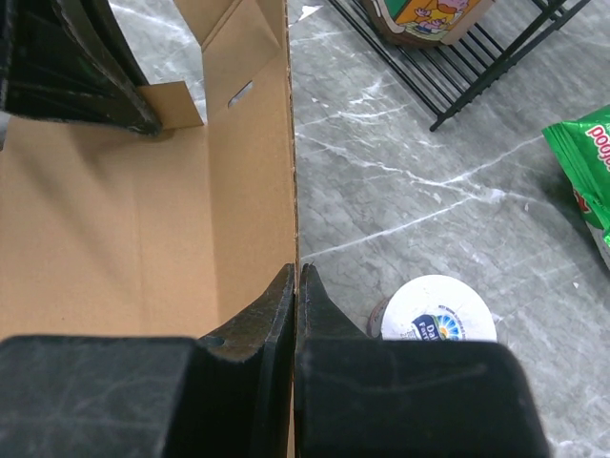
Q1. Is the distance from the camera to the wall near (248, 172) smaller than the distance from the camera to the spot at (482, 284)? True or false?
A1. True.

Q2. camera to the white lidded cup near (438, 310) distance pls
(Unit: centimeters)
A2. 22.5

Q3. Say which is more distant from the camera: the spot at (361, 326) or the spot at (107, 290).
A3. spot at (361, 326)

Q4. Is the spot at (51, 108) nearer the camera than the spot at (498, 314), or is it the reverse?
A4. spot at (51, 108)

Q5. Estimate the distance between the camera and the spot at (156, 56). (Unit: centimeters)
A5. 30.2

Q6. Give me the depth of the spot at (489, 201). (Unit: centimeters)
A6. 32.2

